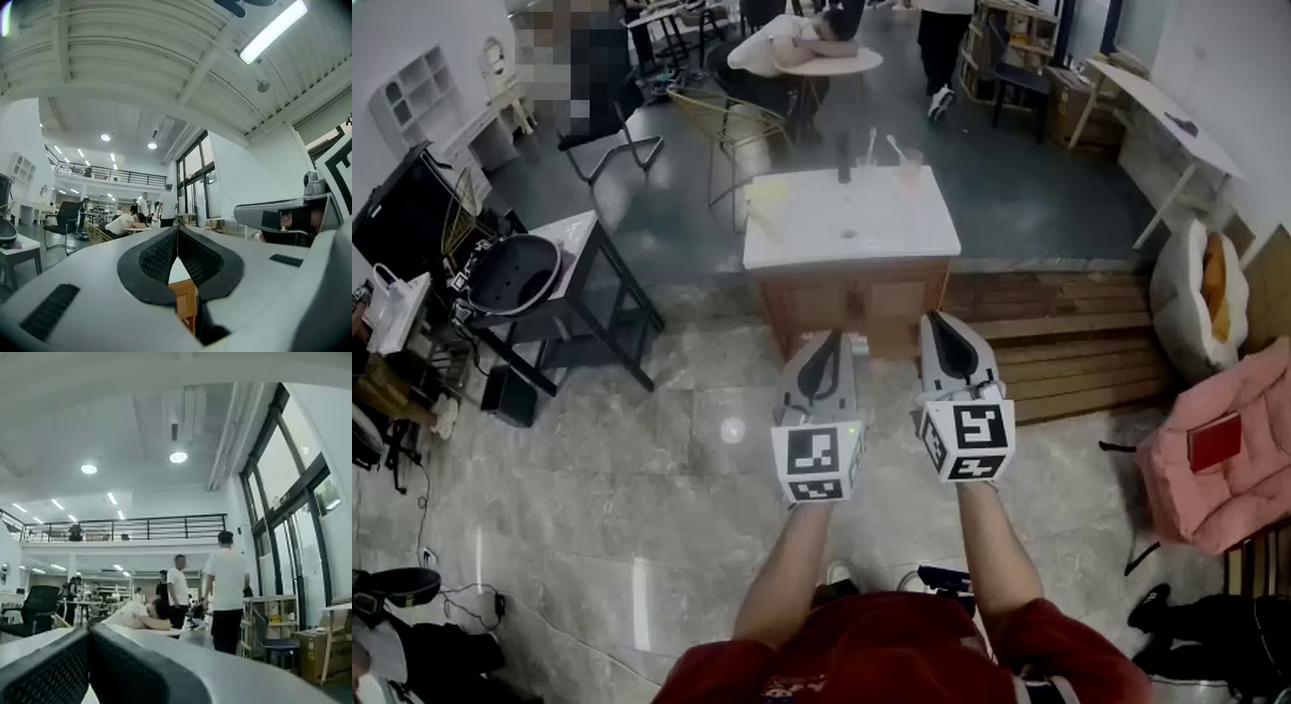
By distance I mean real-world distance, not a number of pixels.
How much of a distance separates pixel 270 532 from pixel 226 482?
233.7 cm

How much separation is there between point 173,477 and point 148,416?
2.455 m

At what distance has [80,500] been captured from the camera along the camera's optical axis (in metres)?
6.698

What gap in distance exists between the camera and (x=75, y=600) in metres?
4.307

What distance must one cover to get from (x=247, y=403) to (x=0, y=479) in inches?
331.37

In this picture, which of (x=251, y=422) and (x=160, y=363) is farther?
(x=251, y=422)

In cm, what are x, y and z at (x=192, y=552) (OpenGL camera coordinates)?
(48.9, -71.4, -628.4)

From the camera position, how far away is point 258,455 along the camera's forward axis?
5263 mm

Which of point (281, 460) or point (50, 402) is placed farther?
point (281, 460)

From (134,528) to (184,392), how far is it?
4146mm

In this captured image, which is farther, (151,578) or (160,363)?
(151,578)

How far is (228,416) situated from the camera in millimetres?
4471

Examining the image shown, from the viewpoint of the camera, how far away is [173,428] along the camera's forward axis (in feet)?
15.077

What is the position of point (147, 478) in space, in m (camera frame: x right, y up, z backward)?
(-0.921, 1.681, -6.980)

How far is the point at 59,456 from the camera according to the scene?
5.641 metres

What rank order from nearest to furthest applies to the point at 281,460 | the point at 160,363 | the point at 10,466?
the point at 160,363 → the point at 281,460 → the point at 10,466

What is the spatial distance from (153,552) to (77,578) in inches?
95.38

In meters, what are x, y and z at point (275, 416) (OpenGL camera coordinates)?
(2.096, 2.131, -4.017)

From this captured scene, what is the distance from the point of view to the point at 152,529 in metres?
6.669

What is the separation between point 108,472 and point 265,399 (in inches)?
197.22

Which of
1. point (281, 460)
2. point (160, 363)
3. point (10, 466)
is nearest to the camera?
point (160, 363)

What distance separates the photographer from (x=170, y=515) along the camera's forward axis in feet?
22.587

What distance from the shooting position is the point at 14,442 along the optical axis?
4.667 m
